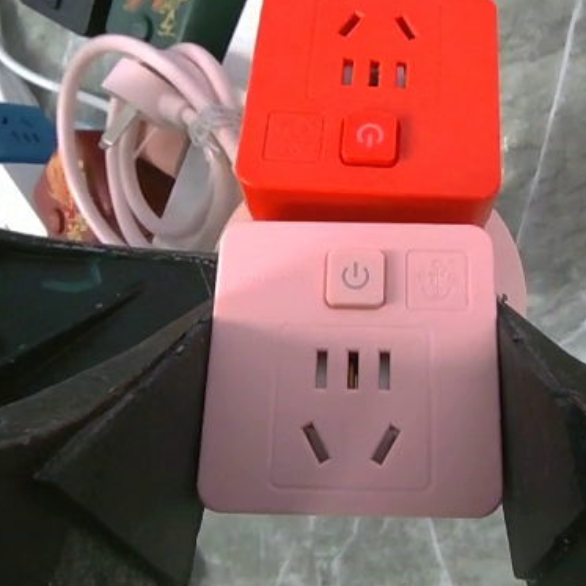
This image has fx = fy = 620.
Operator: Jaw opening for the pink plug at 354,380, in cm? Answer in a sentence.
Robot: The real width of the pink plug at 354,380 is roughly 5.8 cm.
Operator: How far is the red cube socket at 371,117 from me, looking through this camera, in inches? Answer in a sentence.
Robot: The distance between the lens and the red cube socket at 371,117 is 5.1 in.
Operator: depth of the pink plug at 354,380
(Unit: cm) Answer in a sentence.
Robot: The depth of the pink plug at 354,380 is 12.4 cm.
